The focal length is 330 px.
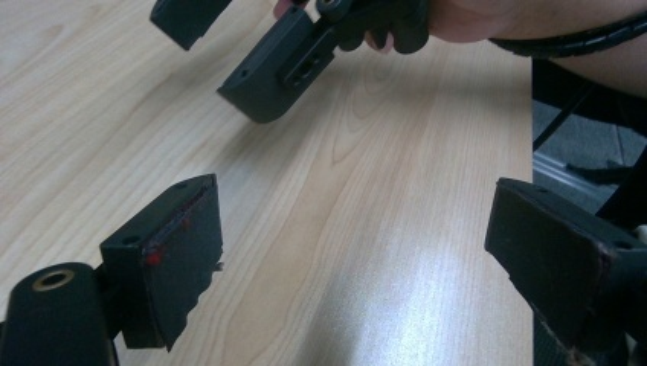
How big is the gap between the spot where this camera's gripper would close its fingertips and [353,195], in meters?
0.081

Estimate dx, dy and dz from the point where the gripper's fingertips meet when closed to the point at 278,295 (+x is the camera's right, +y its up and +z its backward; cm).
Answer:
(-3.1, -4.5, -4.1)

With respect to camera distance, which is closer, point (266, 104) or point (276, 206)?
point (266, 104)

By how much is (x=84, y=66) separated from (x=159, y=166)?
0.340 feet

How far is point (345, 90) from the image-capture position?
24.8 centimetres

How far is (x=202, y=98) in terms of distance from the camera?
22.0 centimetres

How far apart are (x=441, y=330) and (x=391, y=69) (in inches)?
7.92

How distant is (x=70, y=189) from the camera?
0.168 m

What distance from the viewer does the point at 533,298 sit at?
0.263 feet

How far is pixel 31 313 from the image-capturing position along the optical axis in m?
0.053

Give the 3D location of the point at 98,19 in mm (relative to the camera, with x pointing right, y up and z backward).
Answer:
(-172, 126, -251)

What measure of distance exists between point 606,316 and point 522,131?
22.1cm

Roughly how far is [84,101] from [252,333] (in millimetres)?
175

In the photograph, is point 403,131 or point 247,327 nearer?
point 247,327

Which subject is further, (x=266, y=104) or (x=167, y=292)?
(x=266, y=104)

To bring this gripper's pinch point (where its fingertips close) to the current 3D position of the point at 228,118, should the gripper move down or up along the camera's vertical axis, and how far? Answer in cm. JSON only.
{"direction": "up", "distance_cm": 5.0}

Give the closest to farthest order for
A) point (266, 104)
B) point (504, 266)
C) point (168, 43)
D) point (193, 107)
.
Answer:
point (504, 266) → point (266, 104) → point (193, 107) → point (168, 43)

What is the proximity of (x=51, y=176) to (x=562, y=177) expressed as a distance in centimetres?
133.0

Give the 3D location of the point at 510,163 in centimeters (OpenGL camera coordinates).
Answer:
(13.0, 1.4, -22.9)

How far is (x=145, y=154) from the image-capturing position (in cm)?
18.7

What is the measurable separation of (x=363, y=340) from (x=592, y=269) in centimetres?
10.6

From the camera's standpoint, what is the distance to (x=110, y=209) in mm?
166

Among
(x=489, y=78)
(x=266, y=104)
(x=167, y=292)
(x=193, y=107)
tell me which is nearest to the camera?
(x=167, y=292)

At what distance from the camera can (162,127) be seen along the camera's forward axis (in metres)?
0.201

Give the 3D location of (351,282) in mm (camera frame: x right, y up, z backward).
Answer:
(14, -49, -163)

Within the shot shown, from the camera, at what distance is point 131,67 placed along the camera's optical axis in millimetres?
226

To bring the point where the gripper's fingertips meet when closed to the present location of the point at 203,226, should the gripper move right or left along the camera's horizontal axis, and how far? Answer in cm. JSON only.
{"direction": "left", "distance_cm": 4.1}
